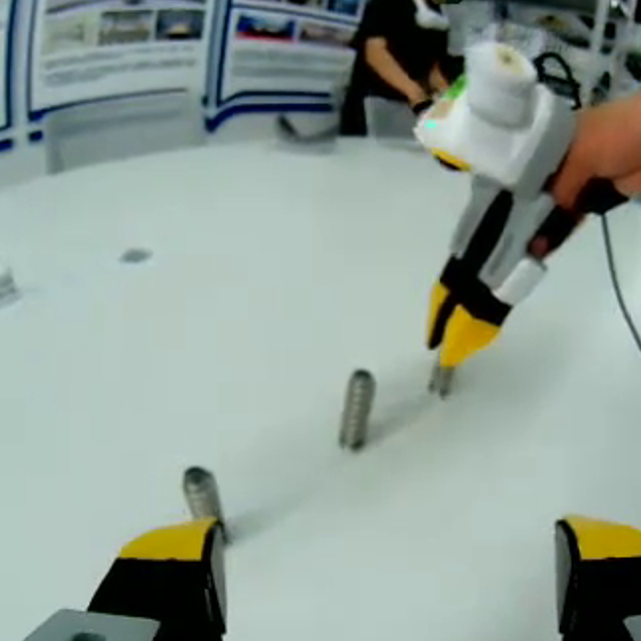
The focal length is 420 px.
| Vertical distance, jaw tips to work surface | 9.6 centimetres |
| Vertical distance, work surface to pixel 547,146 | 19.1 centimetres |
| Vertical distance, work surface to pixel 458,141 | 18.2 centimetres |
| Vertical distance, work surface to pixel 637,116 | 22.6 centimetres |
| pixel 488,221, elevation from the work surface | 12.9 centimetres |
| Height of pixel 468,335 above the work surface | 6.6 centimetres |
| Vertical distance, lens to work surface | 20.7 centimetres |
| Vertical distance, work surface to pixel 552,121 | 20.6 centimetres |
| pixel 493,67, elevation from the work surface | 22.6 centimetres |
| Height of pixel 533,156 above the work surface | 18.4 centimetres |
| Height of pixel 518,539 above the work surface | 0.0 centimetres |
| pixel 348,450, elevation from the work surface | 0.0 centimetres |
